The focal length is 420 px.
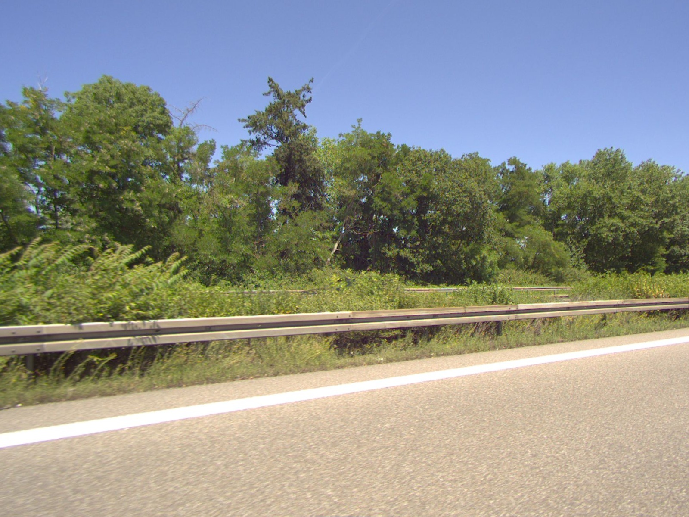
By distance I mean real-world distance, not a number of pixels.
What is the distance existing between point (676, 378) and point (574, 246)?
187ft

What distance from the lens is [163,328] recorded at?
5396 millimetres

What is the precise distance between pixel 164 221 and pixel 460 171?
85.3 ft

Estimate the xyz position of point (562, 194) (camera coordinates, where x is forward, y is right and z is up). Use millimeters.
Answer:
(57711, 29757, 8447)

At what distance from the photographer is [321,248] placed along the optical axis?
1516 inches

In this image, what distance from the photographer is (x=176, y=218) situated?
97.7ft

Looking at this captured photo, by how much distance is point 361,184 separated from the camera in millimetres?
46006

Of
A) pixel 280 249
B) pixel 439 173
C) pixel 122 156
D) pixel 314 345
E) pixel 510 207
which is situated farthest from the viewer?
pixel 510 207

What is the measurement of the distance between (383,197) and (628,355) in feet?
105

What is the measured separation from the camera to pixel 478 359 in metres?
6.56

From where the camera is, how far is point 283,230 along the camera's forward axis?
33.7 meters

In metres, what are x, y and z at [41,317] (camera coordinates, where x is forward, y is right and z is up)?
(5.08, -3.62, -0.68)

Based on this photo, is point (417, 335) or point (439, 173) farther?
point (439, 173)

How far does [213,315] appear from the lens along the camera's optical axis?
6.50 meters

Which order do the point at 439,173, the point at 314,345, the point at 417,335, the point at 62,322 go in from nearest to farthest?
the point at 62,322, the point at 314,345, the point at 417,335, the point at 439,173

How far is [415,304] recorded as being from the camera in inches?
306

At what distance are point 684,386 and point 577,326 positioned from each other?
4123mm

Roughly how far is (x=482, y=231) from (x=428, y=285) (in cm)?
3667

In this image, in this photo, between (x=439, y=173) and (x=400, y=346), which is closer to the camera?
(x=400, y=346)

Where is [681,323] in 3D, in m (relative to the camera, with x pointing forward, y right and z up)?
(11.08, 8.88, -1.65)

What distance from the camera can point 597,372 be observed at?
5.85 meters

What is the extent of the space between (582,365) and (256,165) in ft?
94.6

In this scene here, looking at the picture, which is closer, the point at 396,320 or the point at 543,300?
the point at 396,320
